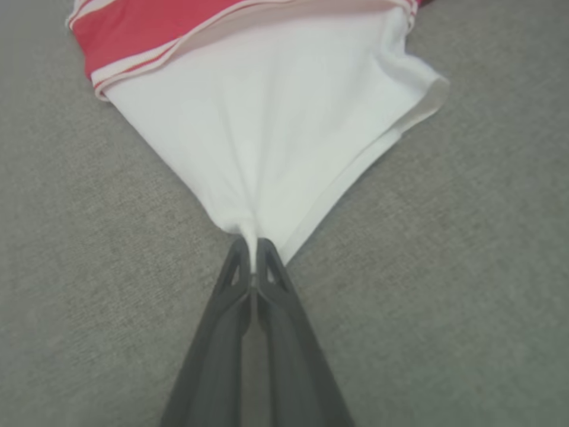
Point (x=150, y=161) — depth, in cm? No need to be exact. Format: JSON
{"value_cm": 12}
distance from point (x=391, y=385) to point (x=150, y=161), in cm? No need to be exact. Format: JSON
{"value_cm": 12}
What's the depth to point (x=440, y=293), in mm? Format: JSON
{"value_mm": 104}
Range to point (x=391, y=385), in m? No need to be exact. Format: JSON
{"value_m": 0.10}
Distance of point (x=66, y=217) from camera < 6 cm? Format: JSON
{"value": false}
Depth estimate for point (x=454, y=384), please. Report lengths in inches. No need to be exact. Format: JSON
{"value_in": 4}
